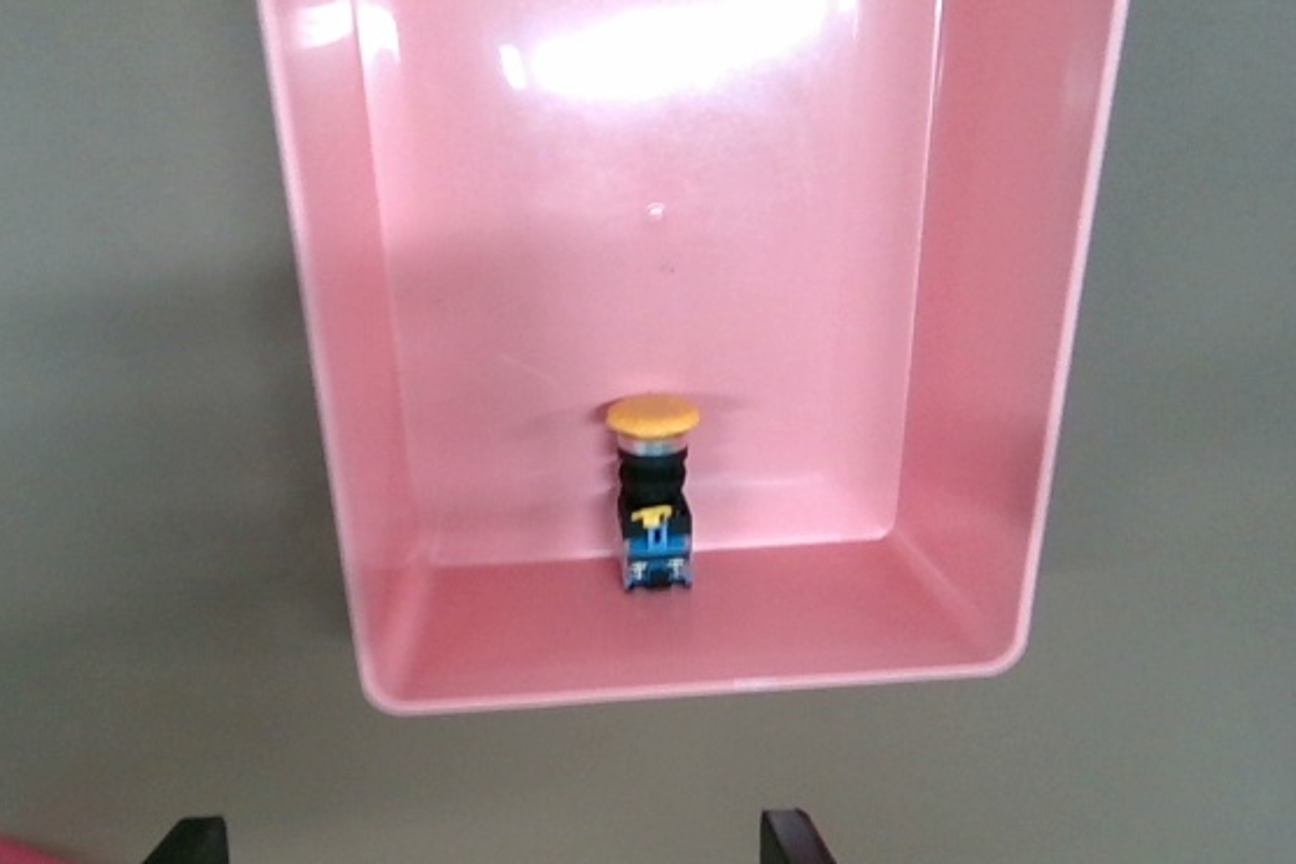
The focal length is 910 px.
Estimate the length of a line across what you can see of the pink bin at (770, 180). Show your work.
Actual size ≈ 24.0 cm
Edge pixels: (308, 324), (1071, 324)
Apparent size = 1071 - 308 = 763 px
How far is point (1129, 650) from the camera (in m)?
0.45
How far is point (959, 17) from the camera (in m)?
0.32
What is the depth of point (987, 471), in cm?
33.0
